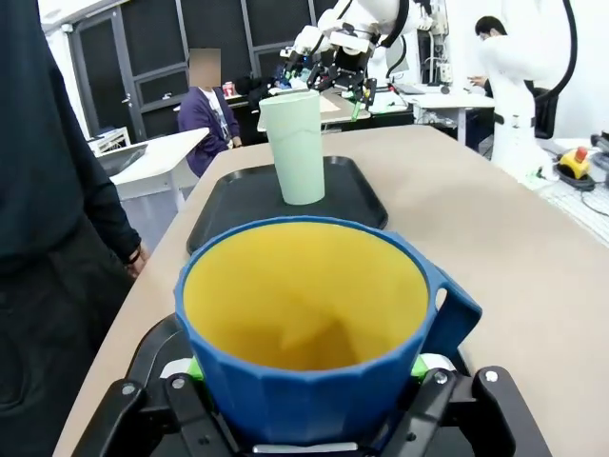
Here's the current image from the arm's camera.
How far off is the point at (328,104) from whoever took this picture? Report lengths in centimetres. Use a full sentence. The point at (328,104) appears at a camera distance of 210.0 cm.
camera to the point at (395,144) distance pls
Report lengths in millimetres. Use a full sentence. From the viewpoint of this photo, the point at (395,144) is 766 mm away.
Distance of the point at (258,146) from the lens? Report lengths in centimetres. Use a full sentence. In this image, the depth of the point at (258,146) is roughly 85.2 cm.
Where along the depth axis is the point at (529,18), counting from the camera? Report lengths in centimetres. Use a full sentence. The camera is separated from the point at (529,18) by 56.2 cm.
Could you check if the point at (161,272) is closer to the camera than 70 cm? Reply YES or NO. YES
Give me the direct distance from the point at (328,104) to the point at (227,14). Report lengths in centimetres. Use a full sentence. The distance separating the point at (328,104) and the point at (227,14) is roughly 285.4 cm.
